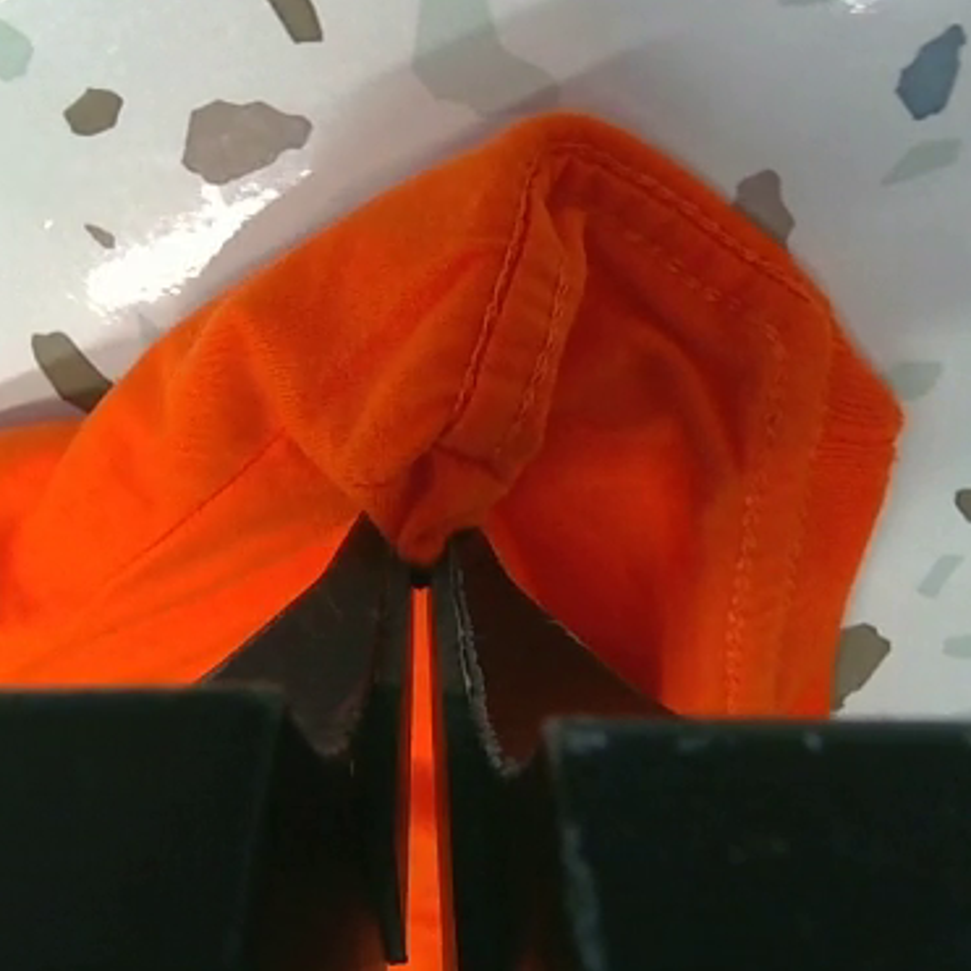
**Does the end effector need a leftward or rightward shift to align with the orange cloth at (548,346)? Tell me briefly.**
right

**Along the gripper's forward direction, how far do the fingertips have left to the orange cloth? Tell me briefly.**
Around 0.5in forward.

